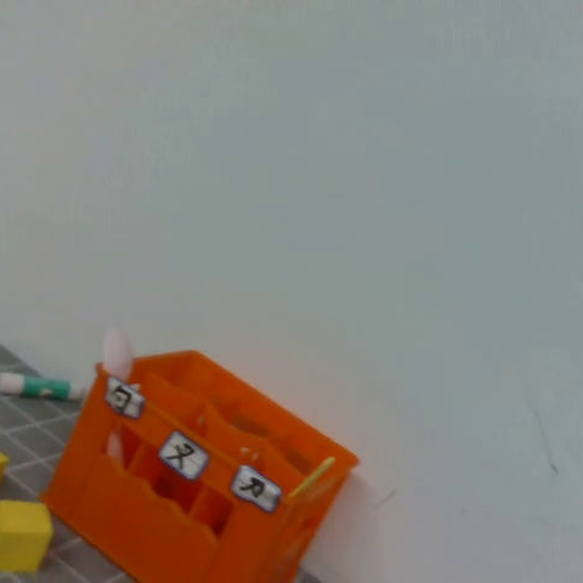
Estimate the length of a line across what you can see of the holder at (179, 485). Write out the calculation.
Real size ≈ 21.5 cm
Opposite edges: (78, 419), (309, 543)
Size in the image = √((309 − 78)² + (543 − 419)²) = 262 px
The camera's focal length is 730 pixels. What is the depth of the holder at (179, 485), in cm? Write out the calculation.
Distance from the camera = focal length × real size ÷ size in the image = 730 × 21.5 ÷ 262 = 59.9 cm
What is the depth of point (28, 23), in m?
0.736
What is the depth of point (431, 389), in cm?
64.9
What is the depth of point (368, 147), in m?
0.640
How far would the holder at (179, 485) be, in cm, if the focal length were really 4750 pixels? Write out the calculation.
Distance from the camera = focal length × real size ÷ size in the image = 4750 × 21.5 ÷ 262 = 389.8 cm
